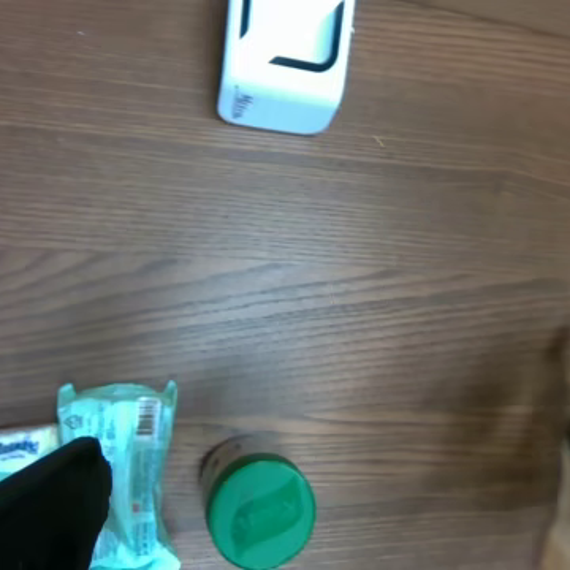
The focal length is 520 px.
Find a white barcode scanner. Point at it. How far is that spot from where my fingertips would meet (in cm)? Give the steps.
Where the fingertips would meet: pixel (326, 468), depth ≈ 9.5 cm
White barcode scanner: pixel (288, 34), depth ≈ 36.1 cm
Ahead = object depth - fingertip depth = 36.1 - 9.5 = 26.6 cm
Right of the fingertips ≈ -2.9 cm
Down from the fingertips ≈ -21.2 cm
Distance = sqrt(ahead^2 + right^2 + down^2) = sqrt(26.6^2 + (-2.9)^2 + (-21.2)^2) = 34.1 cm
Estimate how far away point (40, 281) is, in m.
0.361
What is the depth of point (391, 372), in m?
0.434
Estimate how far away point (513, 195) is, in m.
0.490
